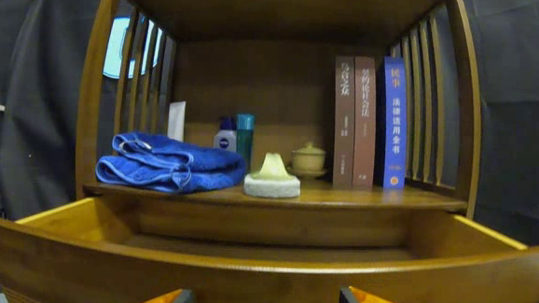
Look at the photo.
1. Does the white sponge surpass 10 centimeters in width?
nope
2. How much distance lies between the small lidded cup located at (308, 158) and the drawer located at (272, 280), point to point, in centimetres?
45.7
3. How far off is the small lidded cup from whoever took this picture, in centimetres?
61.3
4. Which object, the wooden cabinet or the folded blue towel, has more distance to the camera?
wooden cabinet
